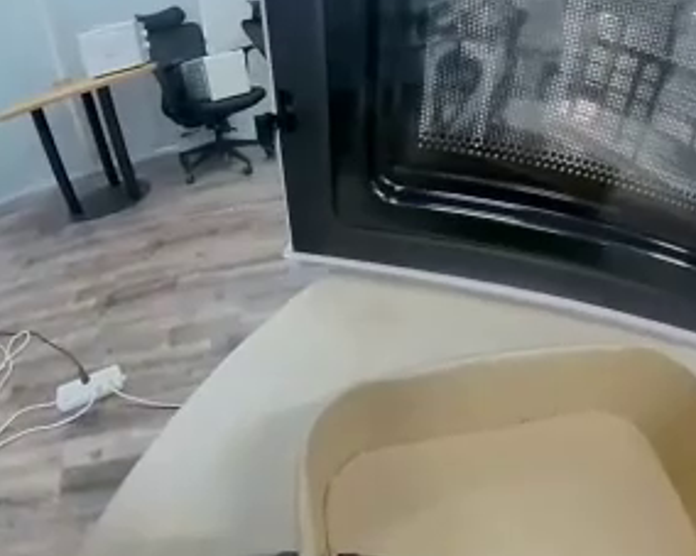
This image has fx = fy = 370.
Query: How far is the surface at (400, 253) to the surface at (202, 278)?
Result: 61.4 in
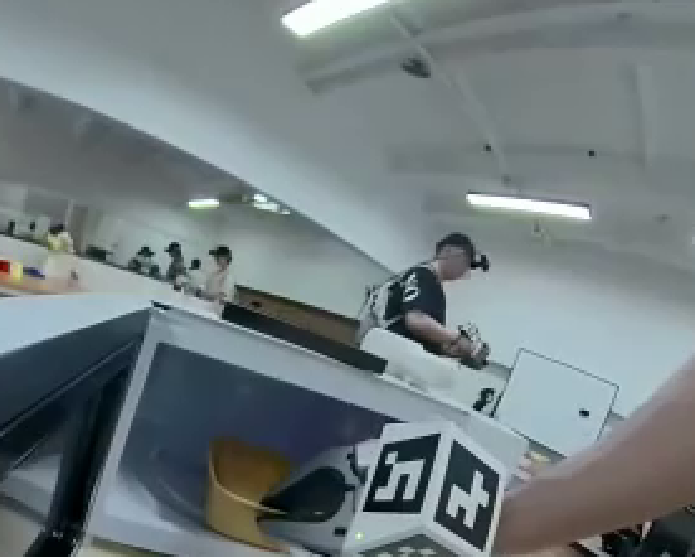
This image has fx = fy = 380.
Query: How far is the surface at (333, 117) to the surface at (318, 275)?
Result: 84.9 in
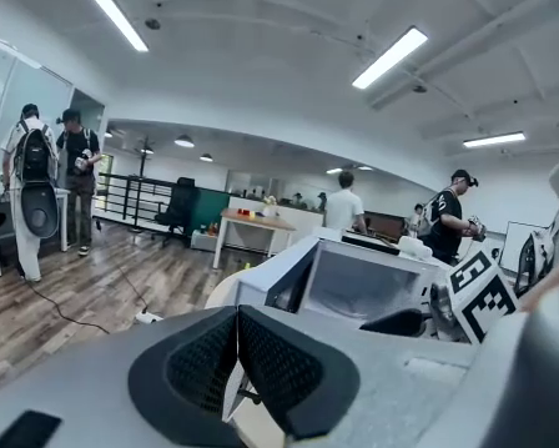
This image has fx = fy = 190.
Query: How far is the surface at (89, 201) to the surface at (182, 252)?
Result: 60.5 in
